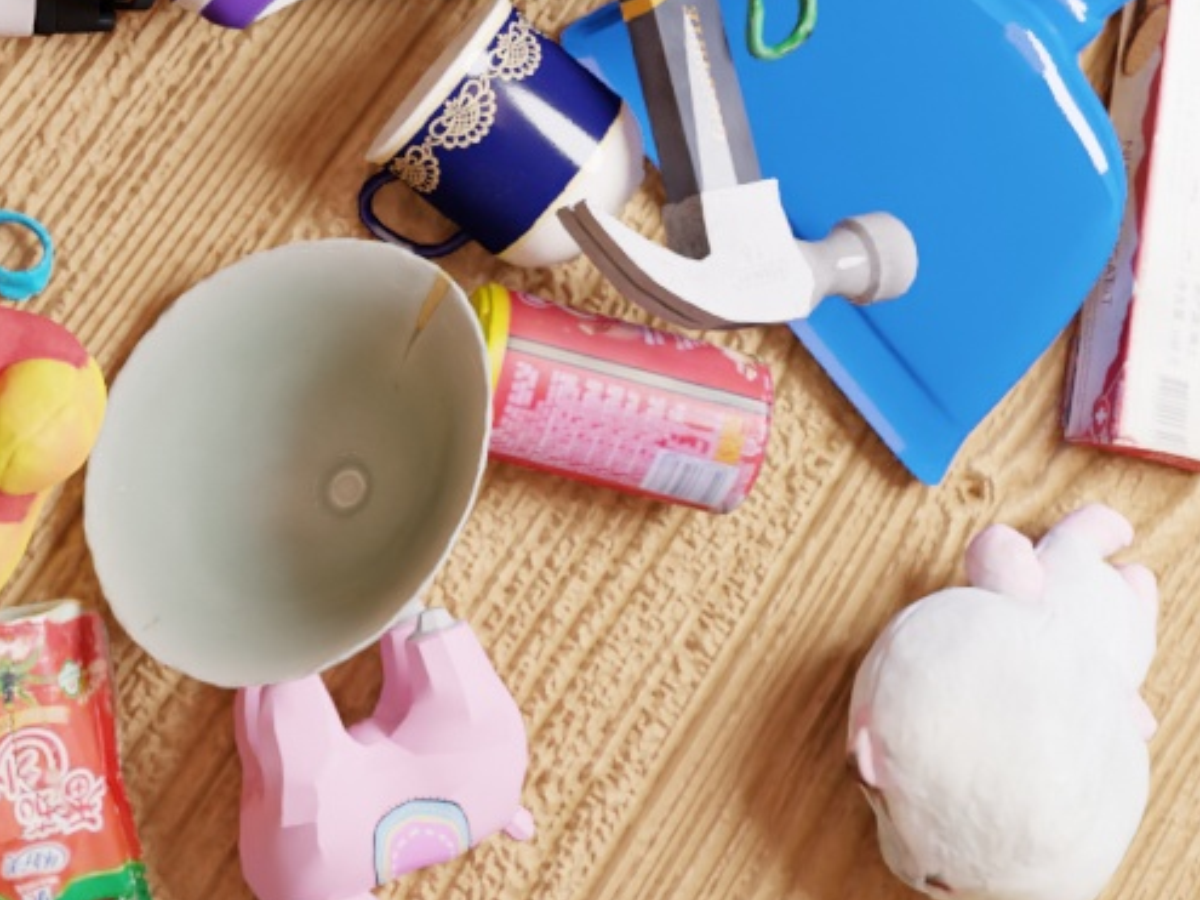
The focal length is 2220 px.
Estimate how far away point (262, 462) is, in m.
0.81
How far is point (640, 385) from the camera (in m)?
0.85
